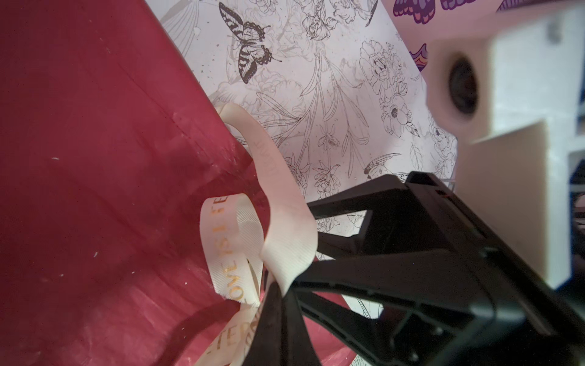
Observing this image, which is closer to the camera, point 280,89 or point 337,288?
point 337,288

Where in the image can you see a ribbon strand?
[285,228]

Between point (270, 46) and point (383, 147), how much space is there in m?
0.229

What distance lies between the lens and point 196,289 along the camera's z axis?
14.2 cm

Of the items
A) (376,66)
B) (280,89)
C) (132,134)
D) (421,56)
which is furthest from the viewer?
(421,56)

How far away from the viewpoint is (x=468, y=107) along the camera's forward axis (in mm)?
74

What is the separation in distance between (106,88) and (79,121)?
0.077ft

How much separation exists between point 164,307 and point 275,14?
32.5 cm

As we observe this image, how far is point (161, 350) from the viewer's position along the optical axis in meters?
0.136

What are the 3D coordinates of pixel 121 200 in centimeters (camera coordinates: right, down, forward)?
(-9.7, 1.3, 12.6)

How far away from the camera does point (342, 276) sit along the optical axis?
0.276 feet

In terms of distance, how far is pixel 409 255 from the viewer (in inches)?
3.28

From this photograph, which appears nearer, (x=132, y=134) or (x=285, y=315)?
(x=285, y=315)

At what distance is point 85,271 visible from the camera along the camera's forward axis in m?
0.123

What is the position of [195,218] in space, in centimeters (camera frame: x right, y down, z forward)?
(-5.8, 2.5, 14.0)

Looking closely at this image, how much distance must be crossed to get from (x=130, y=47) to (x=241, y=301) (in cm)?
16.9

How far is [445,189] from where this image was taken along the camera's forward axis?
0.120 metres

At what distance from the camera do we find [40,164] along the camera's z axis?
0.374ft
